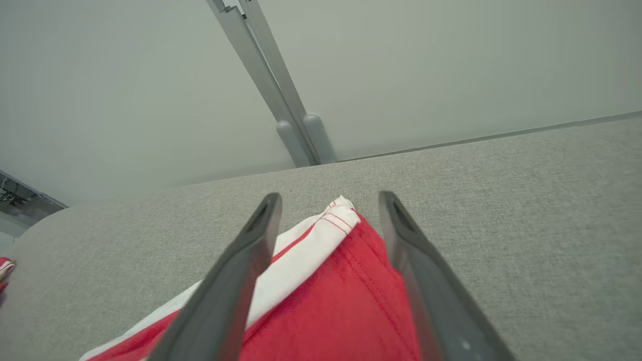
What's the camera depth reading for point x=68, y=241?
0.328 m

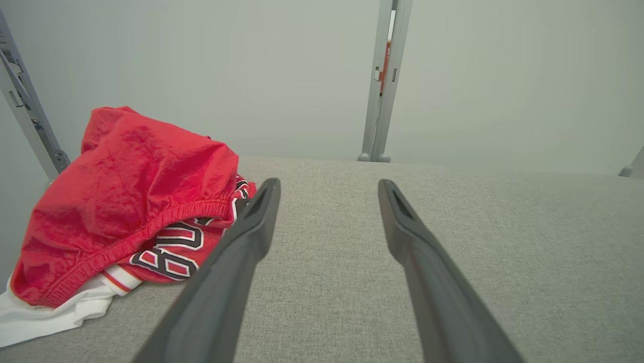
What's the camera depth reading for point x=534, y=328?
0.200 m

